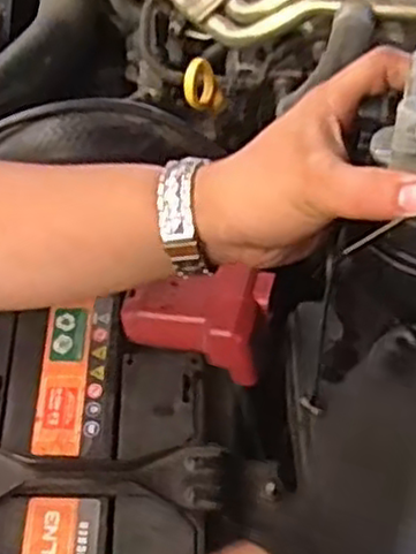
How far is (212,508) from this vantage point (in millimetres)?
438

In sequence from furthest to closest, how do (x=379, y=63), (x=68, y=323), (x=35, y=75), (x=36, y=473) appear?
(x=35, y=75) > (x=68, y=323) > (x=36, y=473) > (x=379, y=63)

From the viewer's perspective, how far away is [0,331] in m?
0.51

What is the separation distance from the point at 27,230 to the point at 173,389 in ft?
0.43

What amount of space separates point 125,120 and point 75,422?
0.21m

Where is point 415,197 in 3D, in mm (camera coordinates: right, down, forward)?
(90, -35, 360)

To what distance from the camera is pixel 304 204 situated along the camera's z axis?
39.5 cm

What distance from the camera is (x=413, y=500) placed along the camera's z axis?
31.3cm

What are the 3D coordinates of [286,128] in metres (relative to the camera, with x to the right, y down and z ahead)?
(0.040, -0.077, 0.418)

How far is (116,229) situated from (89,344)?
0.10 metres

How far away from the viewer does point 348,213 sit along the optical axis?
37.9cm

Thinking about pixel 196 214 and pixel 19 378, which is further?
pixel 19 378

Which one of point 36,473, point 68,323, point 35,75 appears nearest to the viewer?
point 36,473

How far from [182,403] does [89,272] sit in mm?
103

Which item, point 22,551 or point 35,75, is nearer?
point 22,551

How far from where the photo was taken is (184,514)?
442 mm

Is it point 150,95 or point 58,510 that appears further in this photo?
point 150,95

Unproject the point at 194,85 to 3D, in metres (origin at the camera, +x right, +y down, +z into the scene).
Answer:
(-0.010, -0.129, 0.544)

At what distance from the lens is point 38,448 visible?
46.4cm

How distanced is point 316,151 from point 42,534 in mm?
250

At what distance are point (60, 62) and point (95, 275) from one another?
266mm

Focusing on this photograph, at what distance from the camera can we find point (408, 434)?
1.043ft

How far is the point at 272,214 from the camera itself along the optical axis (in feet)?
1.33
